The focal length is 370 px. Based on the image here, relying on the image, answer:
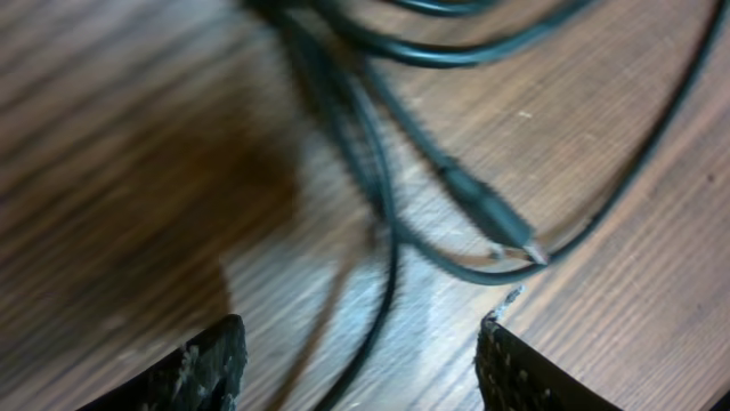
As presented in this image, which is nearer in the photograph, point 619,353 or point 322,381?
point 322,381

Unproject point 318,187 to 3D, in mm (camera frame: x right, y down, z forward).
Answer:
(-13, -5, 99)

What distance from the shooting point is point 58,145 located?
0.253ft

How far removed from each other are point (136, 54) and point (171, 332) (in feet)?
0.225

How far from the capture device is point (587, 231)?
5.52 inches

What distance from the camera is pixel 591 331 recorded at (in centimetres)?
16.0

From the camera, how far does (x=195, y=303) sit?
3.84 inches

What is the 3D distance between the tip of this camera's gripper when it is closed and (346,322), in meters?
0.021

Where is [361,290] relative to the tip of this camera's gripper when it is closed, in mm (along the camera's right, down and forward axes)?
(-1, -8, 19)

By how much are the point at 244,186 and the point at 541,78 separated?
0.093 m

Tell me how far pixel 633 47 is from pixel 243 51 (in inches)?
4.86

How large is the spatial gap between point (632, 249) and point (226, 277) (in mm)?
158

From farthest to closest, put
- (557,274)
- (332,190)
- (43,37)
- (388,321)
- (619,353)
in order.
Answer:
(619,353) → (557,274) → (388,321) → (332,190) → (43,37)

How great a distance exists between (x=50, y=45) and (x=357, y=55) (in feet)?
0.208

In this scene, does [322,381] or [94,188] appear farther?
[322,381]

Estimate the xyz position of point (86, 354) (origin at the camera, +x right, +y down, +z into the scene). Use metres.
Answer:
(-0.070, 0.037, 0.092)

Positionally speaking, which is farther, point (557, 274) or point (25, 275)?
point (557, 274)

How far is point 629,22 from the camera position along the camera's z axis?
0.117 m

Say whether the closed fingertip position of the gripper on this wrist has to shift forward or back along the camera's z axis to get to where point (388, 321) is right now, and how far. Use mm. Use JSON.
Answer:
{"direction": "forward", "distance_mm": 26}

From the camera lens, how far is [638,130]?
0.133 m

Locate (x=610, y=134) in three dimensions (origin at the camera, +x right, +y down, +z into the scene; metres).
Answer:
(0.086, -0.025, 0.129)

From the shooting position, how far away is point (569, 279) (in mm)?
145

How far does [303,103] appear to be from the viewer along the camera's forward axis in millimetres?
92

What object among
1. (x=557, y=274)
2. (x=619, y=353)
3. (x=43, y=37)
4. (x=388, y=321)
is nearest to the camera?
(x=43, y=37)

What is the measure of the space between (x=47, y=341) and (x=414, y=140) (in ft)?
0.344

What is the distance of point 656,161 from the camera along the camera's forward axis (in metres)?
0.141

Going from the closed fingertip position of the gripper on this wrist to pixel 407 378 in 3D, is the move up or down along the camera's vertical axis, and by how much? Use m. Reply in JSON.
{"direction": "down", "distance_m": 0.028}
